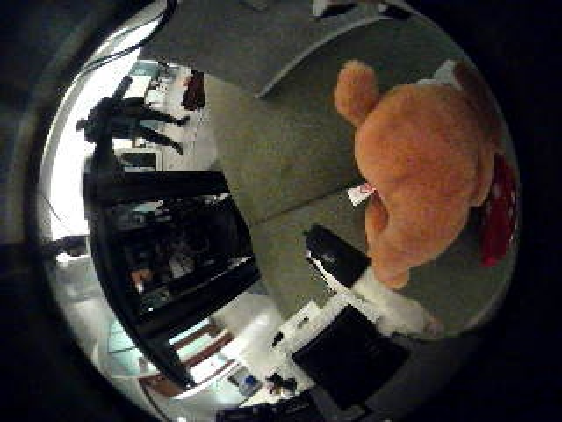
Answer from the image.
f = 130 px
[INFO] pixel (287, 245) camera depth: 18.2 cm
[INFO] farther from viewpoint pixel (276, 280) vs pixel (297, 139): pixel (276, 280)
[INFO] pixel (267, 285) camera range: 22.6 cm
